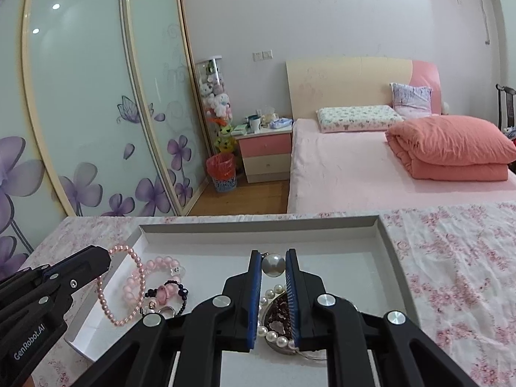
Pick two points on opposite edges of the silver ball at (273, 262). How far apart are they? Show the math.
Actual size ~ 1.3 cm
Endpoints: (273, 253), (273, 277)
Apparent size = 277 - 253 = 24 px
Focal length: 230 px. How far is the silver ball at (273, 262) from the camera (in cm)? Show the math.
Distance from the camera = focal length * actual size / apparent size = 230 * 1.3 / 24 = 12.5 cm
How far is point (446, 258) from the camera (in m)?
0.201
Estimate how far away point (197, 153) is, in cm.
201.5
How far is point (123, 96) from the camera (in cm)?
106.7
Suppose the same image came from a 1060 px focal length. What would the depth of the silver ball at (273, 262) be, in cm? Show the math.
Distance from the camera = focal length * actual size / apparent size = 1060 * 1.3 / 24 = 57.4 cm
